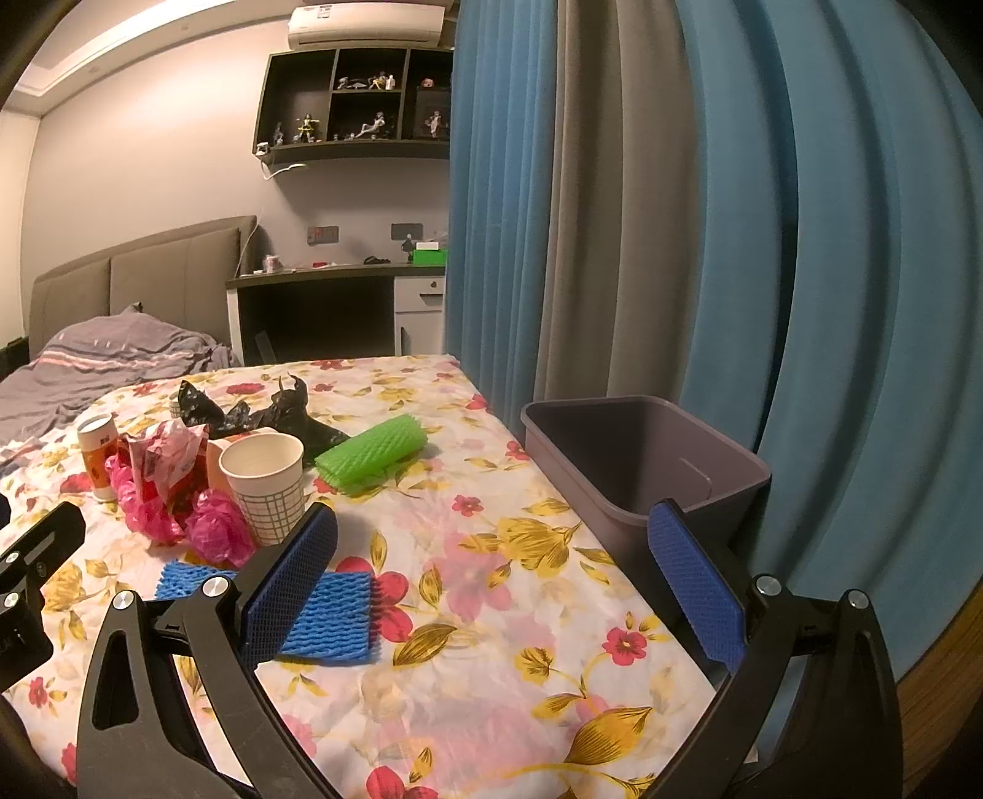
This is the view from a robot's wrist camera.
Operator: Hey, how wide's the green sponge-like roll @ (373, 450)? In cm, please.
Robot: 4.7 cm
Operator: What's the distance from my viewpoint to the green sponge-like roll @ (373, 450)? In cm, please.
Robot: 35.9 cm
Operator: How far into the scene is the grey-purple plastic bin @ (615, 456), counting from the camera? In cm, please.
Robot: 51.6 cm
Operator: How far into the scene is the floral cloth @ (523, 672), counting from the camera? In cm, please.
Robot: 18.1 cm
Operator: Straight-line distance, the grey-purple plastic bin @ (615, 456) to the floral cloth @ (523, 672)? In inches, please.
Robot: 15.0 in
